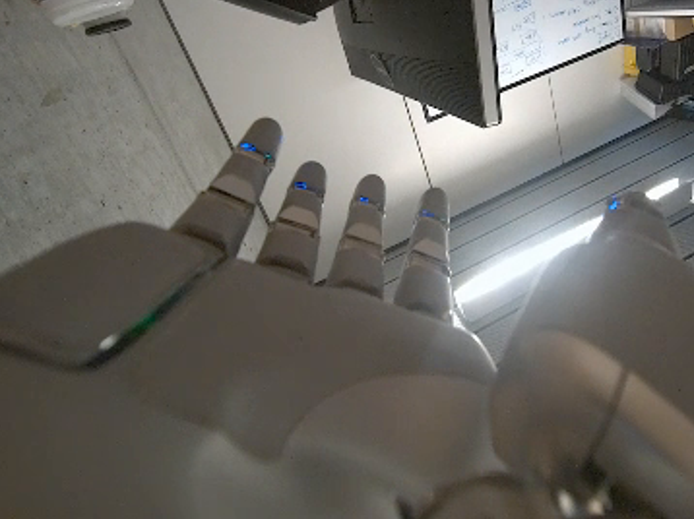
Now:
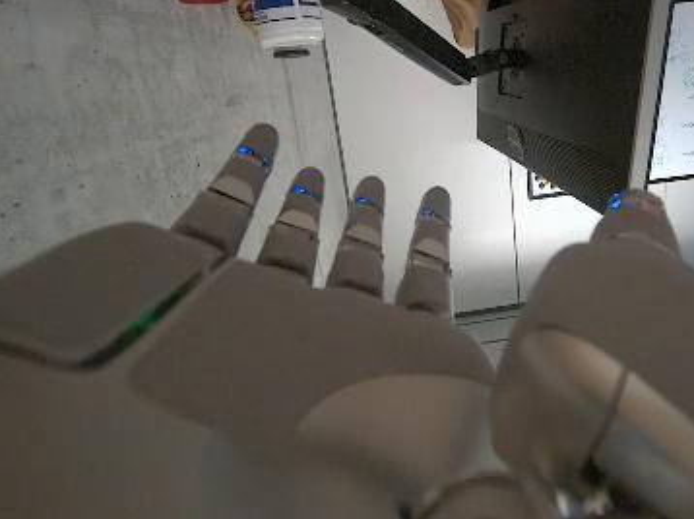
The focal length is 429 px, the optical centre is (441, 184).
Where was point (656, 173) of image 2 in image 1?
[535, 67]
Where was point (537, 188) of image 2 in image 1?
[430, 112]
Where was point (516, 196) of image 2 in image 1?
[416, 125]
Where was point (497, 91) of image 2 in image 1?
[352, 21]
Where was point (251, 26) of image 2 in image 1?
[39, 4]
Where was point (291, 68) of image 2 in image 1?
[124, 42]
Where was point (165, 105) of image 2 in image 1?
out of view
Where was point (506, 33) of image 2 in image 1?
out of view
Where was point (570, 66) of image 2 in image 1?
out of view
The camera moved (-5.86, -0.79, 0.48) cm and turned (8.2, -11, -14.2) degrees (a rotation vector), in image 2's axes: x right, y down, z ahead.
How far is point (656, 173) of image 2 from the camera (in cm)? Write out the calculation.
Match in image 1: (535, 67)
Lens distortion: small, but non-square pixels can throw off triangulation
Estimated depth ≈ 206.7 cm
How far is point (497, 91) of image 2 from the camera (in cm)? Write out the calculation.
Match in image 1: (352, 21)
Lens distortion: small, but non-square pixels can throw off triangulation
Estimated depth ≈ 84.2 cm
